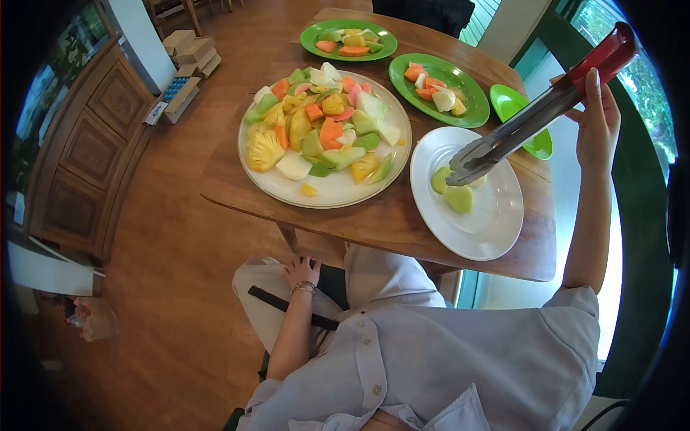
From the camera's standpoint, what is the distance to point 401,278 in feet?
1.52

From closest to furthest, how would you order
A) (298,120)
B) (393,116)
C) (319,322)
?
(298,120) < (393,116) < (319,322)

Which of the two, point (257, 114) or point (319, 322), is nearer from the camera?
point (257, 114)

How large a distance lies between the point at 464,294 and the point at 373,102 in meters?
0.81

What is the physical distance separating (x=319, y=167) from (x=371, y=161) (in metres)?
0.07

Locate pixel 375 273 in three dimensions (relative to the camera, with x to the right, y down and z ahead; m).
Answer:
(0.066, 0.137, 0.491)

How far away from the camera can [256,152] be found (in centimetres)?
27.1

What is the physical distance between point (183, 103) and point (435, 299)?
1.81m

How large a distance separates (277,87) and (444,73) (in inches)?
13.04

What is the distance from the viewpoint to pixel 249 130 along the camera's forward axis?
292mm

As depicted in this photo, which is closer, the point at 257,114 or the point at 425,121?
the point at 257,114

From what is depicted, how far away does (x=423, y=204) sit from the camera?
27.8cm

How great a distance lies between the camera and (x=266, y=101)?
0.29 meters

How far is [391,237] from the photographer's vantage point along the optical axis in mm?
287

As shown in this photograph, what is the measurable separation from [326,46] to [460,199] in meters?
0.40

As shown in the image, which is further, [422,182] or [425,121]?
[425,121]

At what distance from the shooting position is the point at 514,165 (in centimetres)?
34.9

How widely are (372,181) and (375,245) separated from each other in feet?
0.28

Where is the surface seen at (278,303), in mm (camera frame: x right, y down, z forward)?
(-148, 197, 437)

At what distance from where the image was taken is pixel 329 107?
0.28 metres

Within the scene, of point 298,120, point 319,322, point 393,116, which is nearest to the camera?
point 298,120

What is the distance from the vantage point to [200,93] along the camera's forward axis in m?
1.38

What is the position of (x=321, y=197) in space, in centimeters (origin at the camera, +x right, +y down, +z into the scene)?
(-3.2, -2.0, 28.3)
